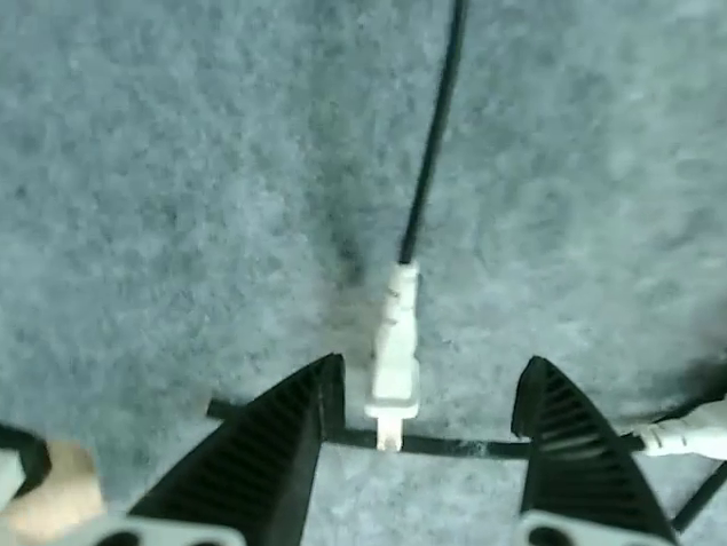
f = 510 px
Q1. 10 cm — is the spot at column 476, row 481 closer than that to the camera?
A1. No.

Q2. 28 cm — is the tabletop at column 171, row 169 closer than that to the camera?
A2. Yes.

Q3. 9 cm — is the plug at column 393, row 342 closer than that to the camera?
A3. No.

